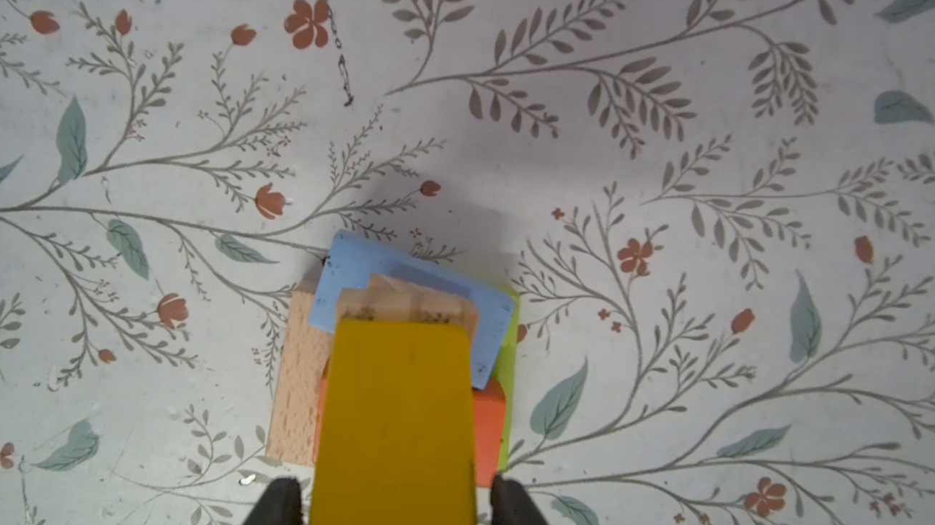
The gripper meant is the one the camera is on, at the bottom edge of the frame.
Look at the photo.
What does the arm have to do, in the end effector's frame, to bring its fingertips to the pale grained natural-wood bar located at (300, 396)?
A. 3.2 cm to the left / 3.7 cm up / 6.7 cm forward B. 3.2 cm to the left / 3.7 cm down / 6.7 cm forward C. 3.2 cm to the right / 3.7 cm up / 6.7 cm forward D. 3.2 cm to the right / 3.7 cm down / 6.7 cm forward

B. 3.2 cm to the left / 3.7 cm down / 6.7 cm forward

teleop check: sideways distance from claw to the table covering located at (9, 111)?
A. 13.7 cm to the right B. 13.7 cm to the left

B. 13.7 cm to the left

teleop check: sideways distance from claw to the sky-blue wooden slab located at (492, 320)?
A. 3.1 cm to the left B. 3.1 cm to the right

B. 3.1 cm to the right

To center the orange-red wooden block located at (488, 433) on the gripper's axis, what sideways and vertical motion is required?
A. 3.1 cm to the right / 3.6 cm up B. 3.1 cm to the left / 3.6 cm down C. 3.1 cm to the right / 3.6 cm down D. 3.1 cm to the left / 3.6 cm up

C. 3.1 cm to the right / 3.6 cm down

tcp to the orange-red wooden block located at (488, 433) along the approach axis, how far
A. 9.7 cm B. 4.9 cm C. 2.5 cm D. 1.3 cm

B. 4.9 cm

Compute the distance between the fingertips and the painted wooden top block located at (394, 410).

1.9 cm

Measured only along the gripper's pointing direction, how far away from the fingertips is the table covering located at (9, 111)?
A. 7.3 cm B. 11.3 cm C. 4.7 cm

B. 11.3 cm

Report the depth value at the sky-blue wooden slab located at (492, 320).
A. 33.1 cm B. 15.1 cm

B. 15.1 cm

